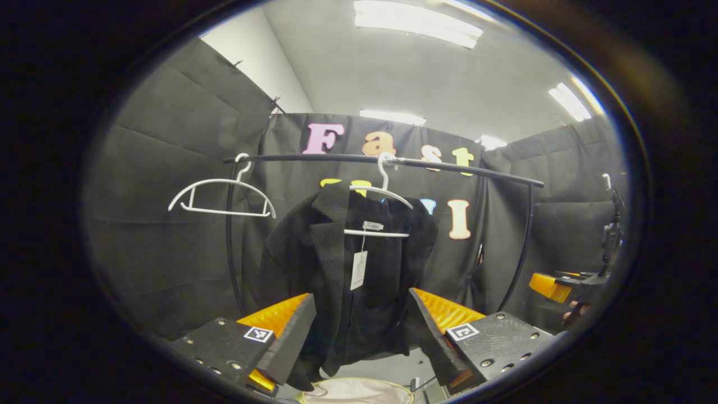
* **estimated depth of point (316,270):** 9.1in
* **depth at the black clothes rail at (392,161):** 14.9in
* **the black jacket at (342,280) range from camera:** 8.3in
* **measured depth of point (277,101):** 56.1in
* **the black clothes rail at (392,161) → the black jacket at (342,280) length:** 11.5in
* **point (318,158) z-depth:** 16.3in
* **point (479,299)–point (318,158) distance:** 47.9in
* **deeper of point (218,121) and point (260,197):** point (260,197)
